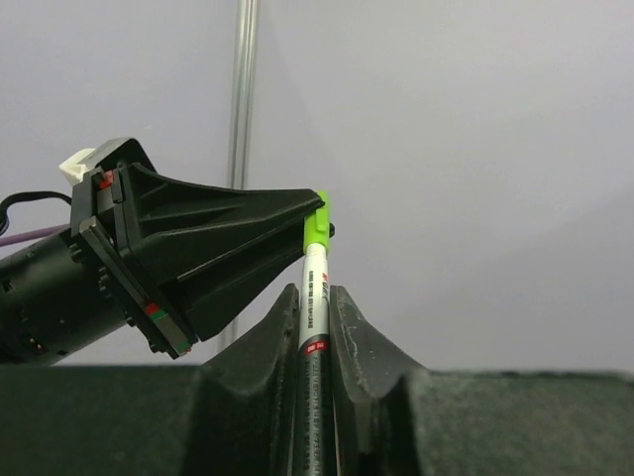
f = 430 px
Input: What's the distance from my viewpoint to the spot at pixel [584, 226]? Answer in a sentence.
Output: Measured from the camera, the spot at pixel [584, 226] is 61.8 centimetres away.
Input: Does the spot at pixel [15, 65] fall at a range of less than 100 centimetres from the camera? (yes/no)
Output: yes
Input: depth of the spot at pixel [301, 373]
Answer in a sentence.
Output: As far as I can tell, the spot at pixel [301, 373] is 11.3 centimetres from the camera.
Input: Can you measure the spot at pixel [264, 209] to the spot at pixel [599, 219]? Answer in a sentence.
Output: The vector from the spot at pixel [264, 209] to the spot at pixel [599, 219] has a length of 59.8 centimetres.
